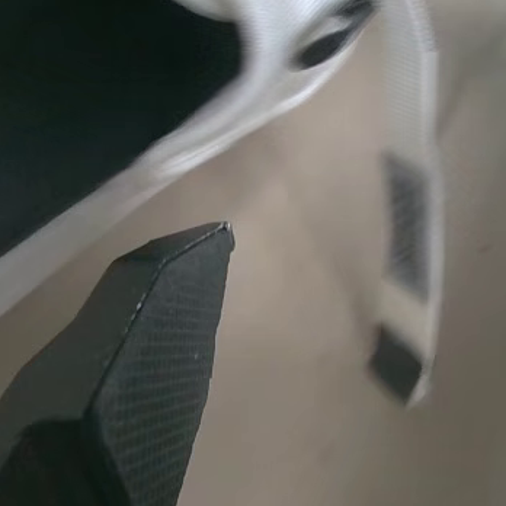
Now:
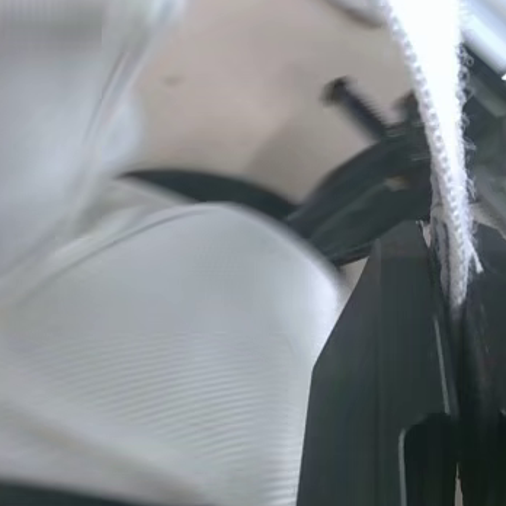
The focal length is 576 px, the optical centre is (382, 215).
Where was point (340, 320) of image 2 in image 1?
on the gripper
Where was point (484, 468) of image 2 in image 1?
on the gripper
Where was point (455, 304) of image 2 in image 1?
moved
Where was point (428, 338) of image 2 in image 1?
on the gripper
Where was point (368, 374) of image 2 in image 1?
on the gripper
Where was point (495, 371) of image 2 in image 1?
on the gripper
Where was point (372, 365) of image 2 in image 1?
on the gripper
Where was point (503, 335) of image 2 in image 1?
on the gripper
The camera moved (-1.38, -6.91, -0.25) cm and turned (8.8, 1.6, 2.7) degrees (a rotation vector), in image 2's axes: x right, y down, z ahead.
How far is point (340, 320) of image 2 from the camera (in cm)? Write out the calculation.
In image 1: it moves with the camera, so can't triangulate
Depth ≈ 6.9 cm
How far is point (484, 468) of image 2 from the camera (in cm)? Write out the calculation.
In image 1: it moves with the camera, so can't triangulate
Depth ≈ 6.0 cm
